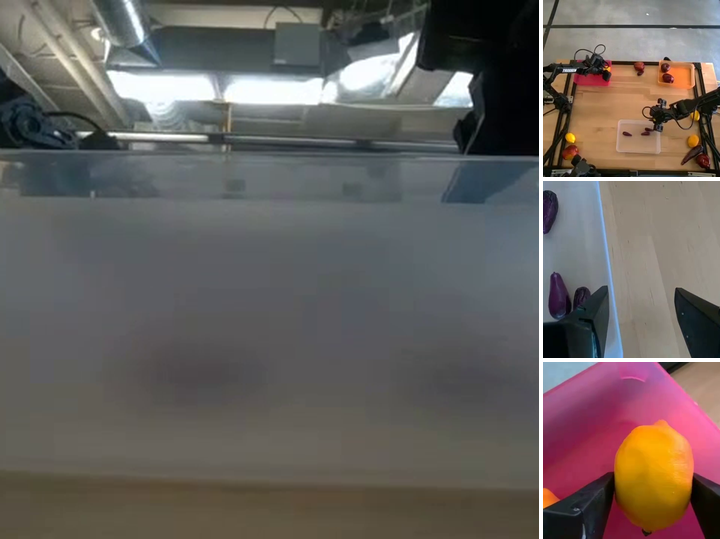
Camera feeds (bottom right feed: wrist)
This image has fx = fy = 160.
Determine how far the end effector tips are from the yellow-orange lemon at pixel x=653, y=475. Reply in plain English.
Distance from the fingertips to the yellow-orange lemon at pixel x=653, y=475: 0.027 m.
